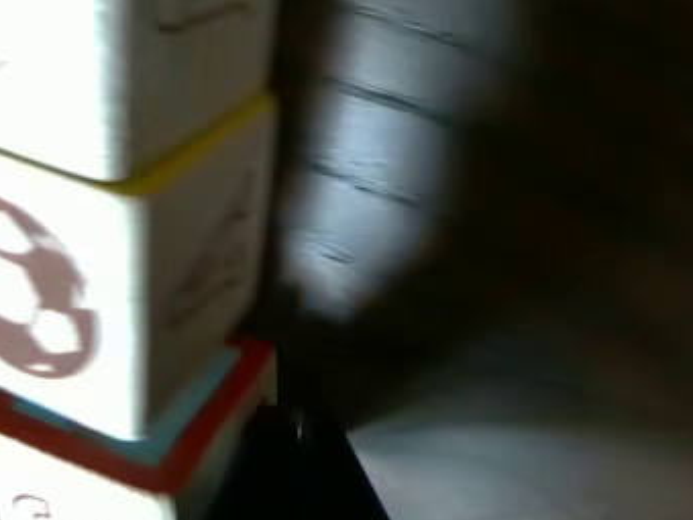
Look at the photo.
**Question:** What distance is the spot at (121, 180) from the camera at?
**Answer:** 5.3cm.

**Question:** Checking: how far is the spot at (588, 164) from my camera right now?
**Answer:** 6.9cm.

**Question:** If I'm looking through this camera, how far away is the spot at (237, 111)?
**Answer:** 6.6cm.

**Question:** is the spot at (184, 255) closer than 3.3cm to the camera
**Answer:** Nope.

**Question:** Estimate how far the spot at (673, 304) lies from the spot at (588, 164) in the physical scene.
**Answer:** 1.8cm.

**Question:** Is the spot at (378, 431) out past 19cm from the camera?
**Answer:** Nope.

